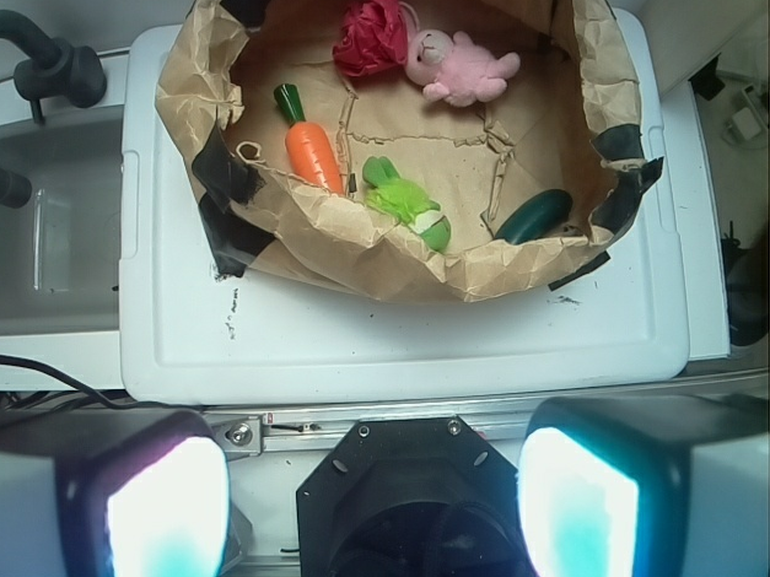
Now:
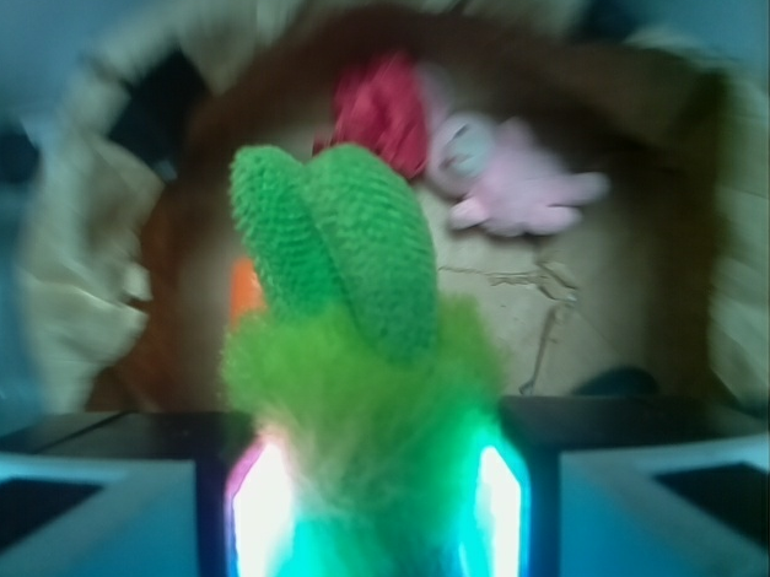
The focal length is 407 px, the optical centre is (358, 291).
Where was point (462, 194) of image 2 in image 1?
[431, 80]
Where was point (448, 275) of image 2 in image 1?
[426, 141]
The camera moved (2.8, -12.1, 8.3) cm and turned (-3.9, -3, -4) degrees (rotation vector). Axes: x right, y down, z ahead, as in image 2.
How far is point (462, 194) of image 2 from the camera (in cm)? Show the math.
Same point in image 1: (431, 80)
Lens distortion: small
Corrected for the turn = (431, 80) rotated by (3.9, 3, 4) degrees = (473, 47)
Disparity in y = 47 - 194 = -147 px
Pixels from centre = 47 - 291 = -244 px
Depth = (focal length * move down - pixels from centre * move ahead) / disparity = (407 * (-12.1) - (-244) * 8.3) / (-147) = (-4924.7 - (-2025.2)) / (-147) = -2899.5 / (-147) = 19.7 cm
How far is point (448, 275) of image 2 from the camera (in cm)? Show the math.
Same point in image 1: (426, 141)
Lens distortion: small
Corrected for the turn = (426, 141) rotated by (3.9, 3, 4) degrees = (462, 113)
Disparity in y = 113 - 275 = -162 px
Pixels from centre = 113 - 291 = -178 px
Depth = (focal length * move down - pixels from centre * move ahead) / disparity = (407 * (-12.1) - (-178) * 8.3) / (-162) = (-4924.7 - (-1477.4)) / (-162) = -3447.3 / (-162) = 21.3 cm
